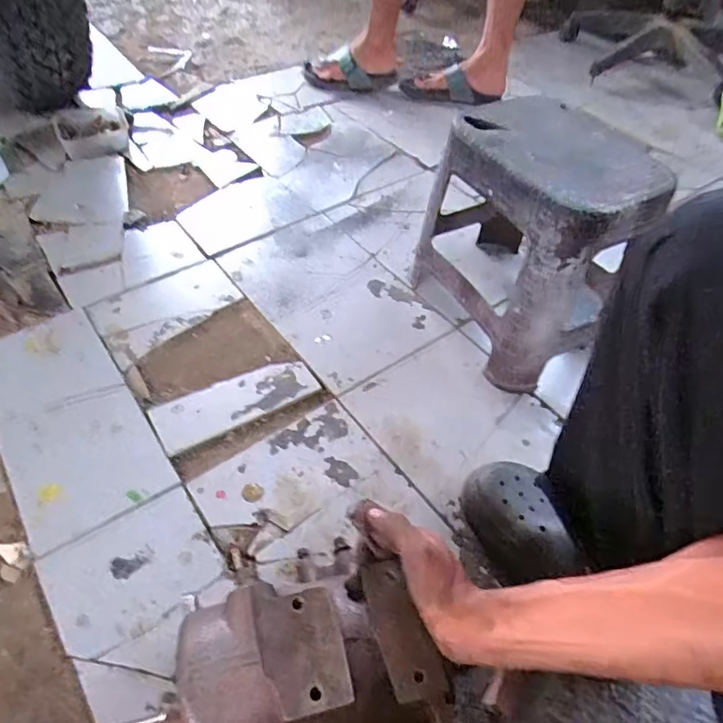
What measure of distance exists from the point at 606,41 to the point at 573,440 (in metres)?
1.400

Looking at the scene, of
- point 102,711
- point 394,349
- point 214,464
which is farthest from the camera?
point 394,349

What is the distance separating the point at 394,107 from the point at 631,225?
0.885 m

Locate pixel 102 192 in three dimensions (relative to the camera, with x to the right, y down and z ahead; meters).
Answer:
(-0.532, -0.348, 1.109)

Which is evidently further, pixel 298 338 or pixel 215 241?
pixel 215 241

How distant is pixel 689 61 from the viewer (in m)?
1.561

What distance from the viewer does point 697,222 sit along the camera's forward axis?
0.345 metres

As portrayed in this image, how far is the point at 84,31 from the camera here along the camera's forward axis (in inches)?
44.22

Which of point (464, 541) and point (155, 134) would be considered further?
point (155, 134)

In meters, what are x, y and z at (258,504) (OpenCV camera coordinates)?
(-0.135, 0.187, 0.708)

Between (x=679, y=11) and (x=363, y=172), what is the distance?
38.76 inches

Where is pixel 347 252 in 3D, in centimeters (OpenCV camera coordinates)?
(-2.6, -20.6, 104.1)

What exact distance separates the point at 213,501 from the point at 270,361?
0.837 ft

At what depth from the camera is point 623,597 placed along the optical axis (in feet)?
1.153

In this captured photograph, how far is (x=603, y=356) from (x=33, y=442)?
71.9 cm

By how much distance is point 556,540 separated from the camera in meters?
0.621

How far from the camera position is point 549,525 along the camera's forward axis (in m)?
0.634

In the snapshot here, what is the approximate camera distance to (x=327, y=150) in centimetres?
127.0

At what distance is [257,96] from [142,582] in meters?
1.237

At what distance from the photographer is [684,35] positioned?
1.535m

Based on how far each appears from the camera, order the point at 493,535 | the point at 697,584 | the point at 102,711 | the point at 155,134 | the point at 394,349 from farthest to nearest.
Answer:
the point at 155,134
the point at 394,349
the point at 493,535
the point at 102,711
the point at 697,584

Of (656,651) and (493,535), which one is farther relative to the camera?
(493,535)

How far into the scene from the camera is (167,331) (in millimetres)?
896
